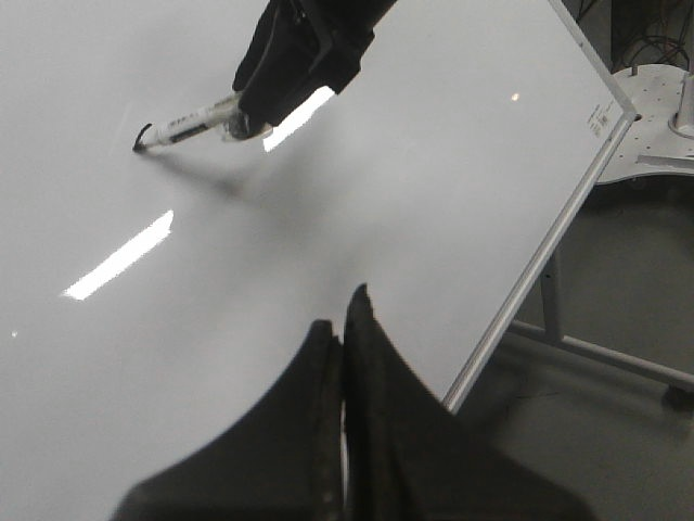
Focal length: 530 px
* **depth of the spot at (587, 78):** 679 mm.
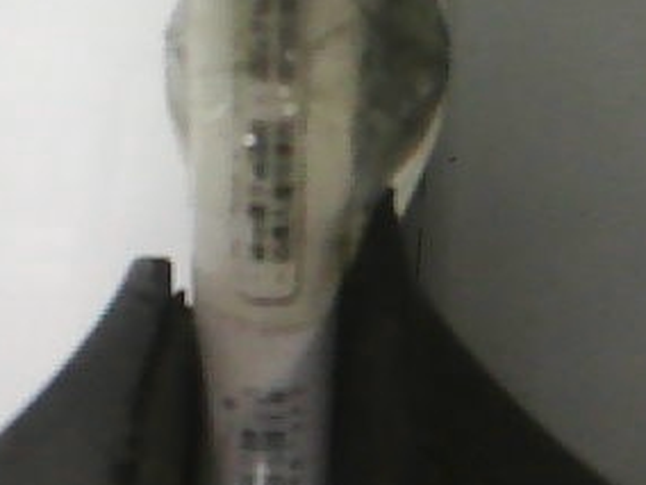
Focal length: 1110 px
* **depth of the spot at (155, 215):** 329 mm.
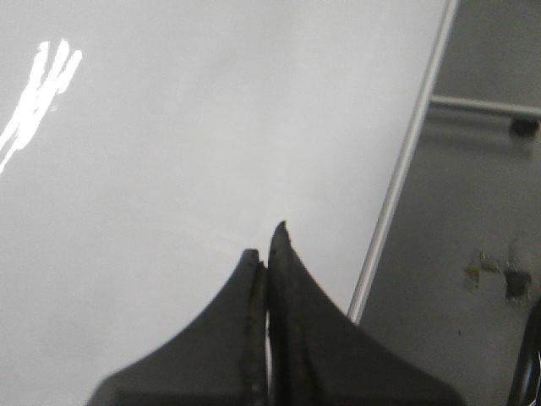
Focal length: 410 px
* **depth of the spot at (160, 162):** 300 mm.
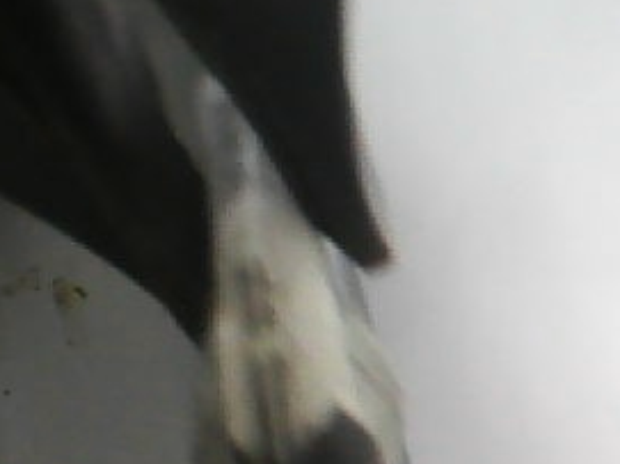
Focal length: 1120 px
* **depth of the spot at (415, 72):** 407 mm.
